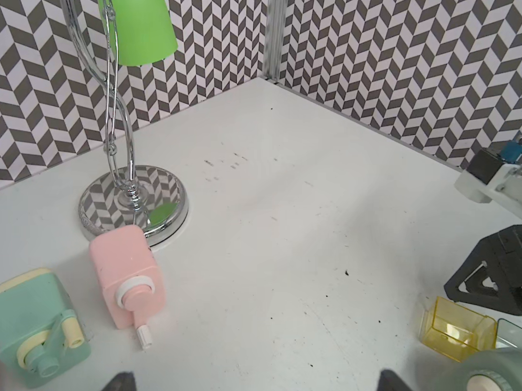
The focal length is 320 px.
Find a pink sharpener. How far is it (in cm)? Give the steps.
Pixel: (130, 278)
Edge pixels: (114, 230), (151, 342)
Apparent span = √((151 - 114)² + (342 - 230)²) = 118 px
Physical span ≈ 11.3 cm
Distance = focal length · physical span / apparent span = 320 · 11.3 / 118 = 30.6 cm
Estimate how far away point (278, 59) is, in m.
0.829
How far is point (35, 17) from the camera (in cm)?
42.7
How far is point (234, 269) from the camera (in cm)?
39.4
